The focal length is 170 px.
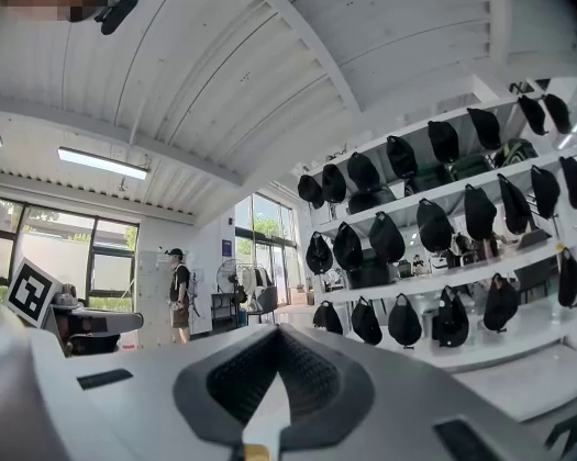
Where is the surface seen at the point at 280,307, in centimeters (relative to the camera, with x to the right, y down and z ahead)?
(-23.5, 253.8, 508.3)

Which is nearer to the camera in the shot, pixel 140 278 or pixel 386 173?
pixel 386 173

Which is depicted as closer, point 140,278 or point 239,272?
point 140,278

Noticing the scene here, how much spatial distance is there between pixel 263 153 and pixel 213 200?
1503mm

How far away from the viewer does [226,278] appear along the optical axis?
128.10 inches

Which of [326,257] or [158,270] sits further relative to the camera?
[158,270]

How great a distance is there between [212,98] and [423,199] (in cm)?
193.5

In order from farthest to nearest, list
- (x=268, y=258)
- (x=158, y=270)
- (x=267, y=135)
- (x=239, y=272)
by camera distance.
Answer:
(x=268, y=258)
(x=239, y=272)
(x=158, y=270)
(x=267, y=135)

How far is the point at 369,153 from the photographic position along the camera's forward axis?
3.089 feet

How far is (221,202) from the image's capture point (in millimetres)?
2919

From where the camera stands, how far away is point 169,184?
243.0 cm

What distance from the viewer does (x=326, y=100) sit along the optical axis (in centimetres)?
155.9

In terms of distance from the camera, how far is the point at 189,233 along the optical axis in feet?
11.295

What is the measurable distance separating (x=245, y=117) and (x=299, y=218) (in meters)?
5.591

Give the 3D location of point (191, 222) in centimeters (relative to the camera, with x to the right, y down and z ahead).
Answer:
(-222.7, -21.7, 348.2)

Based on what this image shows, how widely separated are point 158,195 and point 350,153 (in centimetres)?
327.0

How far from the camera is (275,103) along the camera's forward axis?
154.6 centimetres

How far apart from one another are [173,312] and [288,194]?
18.358ft

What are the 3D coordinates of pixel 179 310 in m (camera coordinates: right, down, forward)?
(-1.628, 1.181, 2.026)

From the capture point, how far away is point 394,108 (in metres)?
1.358

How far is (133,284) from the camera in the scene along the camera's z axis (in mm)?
2296

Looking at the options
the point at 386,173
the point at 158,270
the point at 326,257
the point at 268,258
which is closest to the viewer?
the point at 326,257

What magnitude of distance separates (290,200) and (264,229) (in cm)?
190.4
